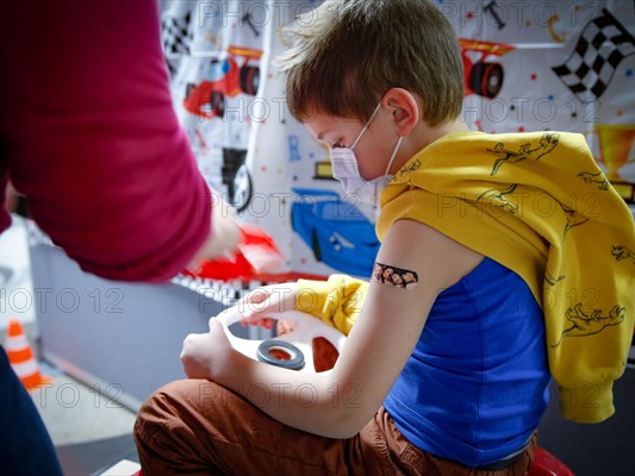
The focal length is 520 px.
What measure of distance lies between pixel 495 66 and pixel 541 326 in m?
0.59

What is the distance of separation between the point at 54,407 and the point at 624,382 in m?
1.73

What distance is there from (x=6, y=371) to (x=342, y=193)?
0.85m

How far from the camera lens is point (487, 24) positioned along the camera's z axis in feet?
3.48

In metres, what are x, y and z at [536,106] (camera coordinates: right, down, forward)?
(0.44, -0.27, 1.04)

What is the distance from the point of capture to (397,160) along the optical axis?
768mm

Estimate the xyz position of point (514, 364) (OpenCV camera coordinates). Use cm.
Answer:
(27, 17, 70)

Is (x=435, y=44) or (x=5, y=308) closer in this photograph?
(x=435, y=44)

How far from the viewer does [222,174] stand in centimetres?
144

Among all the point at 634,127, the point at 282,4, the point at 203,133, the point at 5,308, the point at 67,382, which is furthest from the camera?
the point at 5,308

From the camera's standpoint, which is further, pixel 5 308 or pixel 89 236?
pixel 5 308

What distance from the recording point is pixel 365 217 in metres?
1.25

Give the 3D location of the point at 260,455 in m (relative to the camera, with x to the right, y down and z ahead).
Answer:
(-0.08, 0.30, 0.72)

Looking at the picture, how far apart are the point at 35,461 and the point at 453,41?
0.77 meters

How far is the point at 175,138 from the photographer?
0.49 meters

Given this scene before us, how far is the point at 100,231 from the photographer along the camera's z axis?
1.52ft

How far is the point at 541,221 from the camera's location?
64 centimetres

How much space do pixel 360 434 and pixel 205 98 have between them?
40.6 inches

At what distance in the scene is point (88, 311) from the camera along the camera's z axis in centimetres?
184

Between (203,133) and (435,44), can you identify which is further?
(203,133)

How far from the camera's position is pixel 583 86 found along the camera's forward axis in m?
1.00

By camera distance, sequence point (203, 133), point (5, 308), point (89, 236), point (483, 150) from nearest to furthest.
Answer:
point (89, 236), point (483, 150), point (203, 133), point (5, 308)

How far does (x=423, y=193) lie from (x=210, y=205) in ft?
0.90
